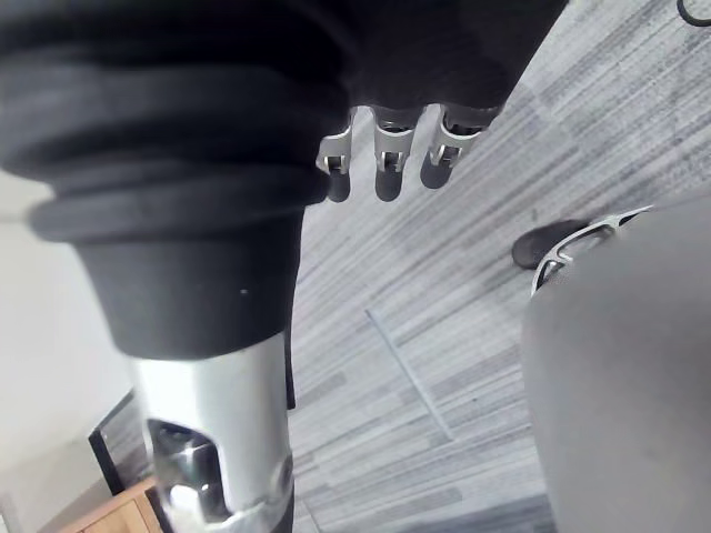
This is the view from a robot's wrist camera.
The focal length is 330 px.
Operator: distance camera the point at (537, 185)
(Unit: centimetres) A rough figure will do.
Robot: 51
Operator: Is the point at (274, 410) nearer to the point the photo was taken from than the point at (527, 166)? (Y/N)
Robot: Y
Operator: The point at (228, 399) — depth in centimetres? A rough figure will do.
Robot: 6
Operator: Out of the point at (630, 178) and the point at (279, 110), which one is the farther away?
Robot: point at (630, 178)
